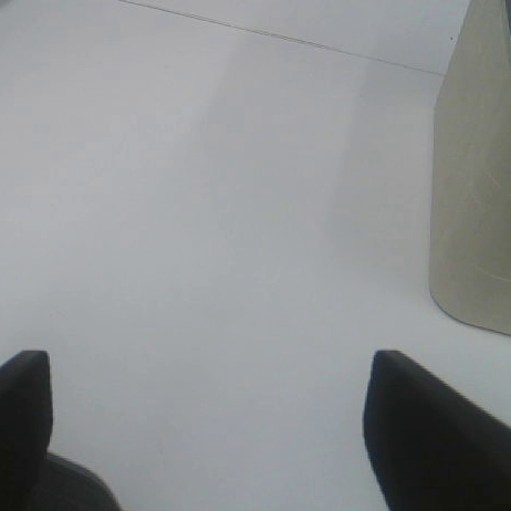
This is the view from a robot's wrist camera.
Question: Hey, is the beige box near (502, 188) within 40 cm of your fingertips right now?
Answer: Yes.

